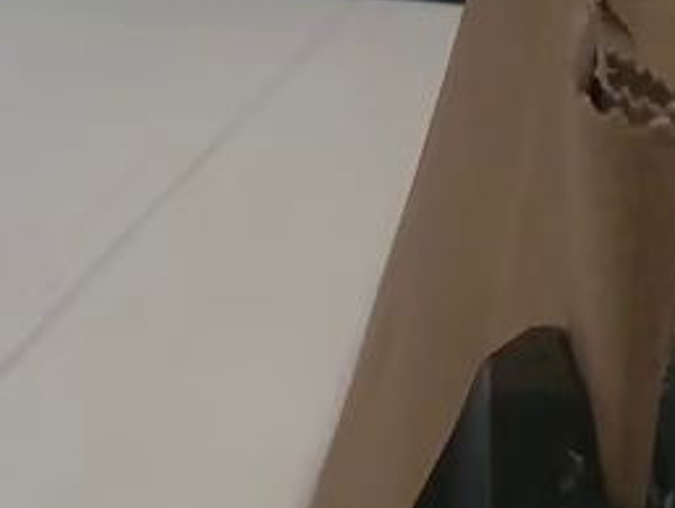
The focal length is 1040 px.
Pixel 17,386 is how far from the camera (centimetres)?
35.9 centimetres
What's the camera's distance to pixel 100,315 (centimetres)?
39.2 centimetres
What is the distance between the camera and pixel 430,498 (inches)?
2.7 inches
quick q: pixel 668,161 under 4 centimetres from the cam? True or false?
false
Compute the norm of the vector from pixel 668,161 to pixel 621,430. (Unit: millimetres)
18 millimetres
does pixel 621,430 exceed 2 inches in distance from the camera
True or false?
true
